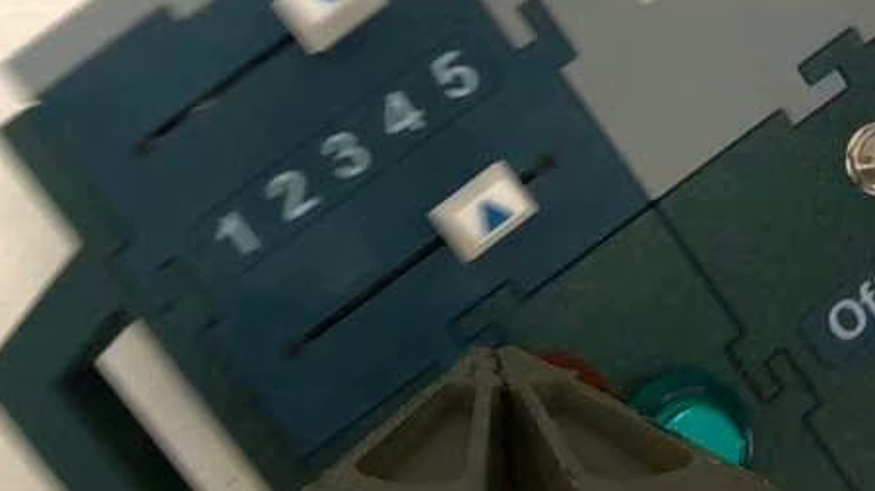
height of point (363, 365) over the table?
Its height is 8.7 centimetres.

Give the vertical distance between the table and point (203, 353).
It's 8.7 centimetres up.

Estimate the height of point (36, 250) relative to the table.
Its height is 0.0 centimetres.

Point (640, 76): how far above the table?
Its height is 8.6 centimetres.

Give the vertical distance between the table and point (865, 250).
It's 8.6 centimetres up.

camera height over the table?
The camera is at 27.4 centimetres.

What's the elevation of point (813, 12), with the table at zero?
It's 8.5 centimetres up.

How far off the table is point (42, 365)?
Its height is 8.7 centimetres.

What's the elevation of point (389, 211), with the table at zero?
Its height is 8.7 centimetres.

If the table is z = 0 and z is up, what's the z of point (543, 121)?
It's 8.6 centimetres up.

